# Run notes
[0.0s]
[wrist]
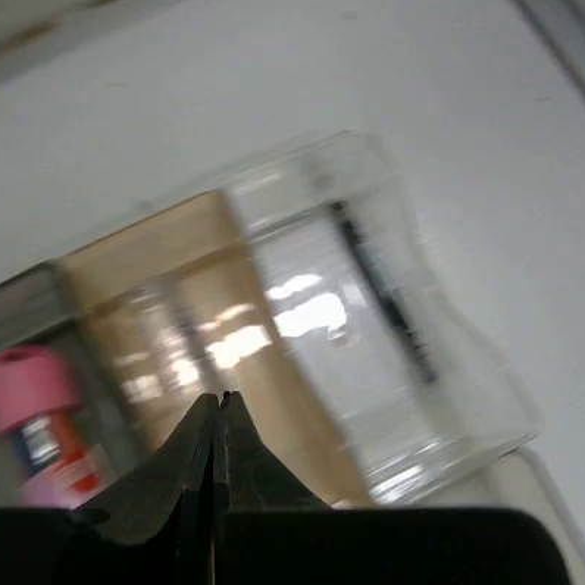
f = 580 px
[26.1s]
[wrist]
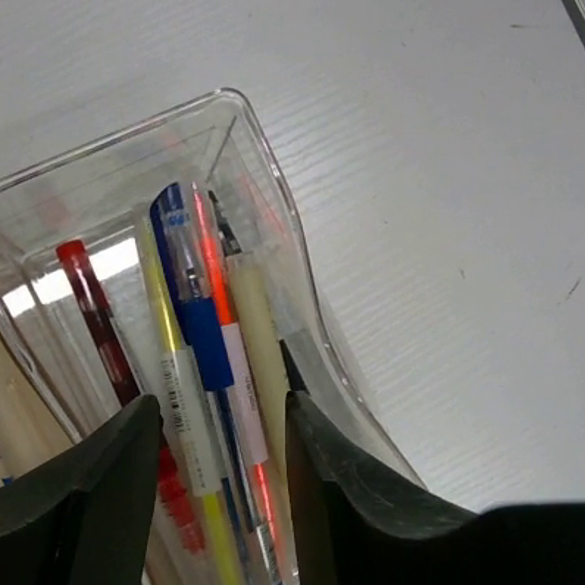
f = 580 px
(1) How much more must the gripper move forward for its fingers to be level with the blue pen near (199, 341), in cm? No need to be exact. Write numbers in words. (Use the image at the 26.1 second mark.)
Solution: four centimetres
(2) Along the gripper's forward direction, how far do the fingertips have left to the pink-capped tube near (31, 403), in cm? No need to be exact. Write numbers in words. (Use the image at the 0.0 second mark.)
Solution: seven centimetres
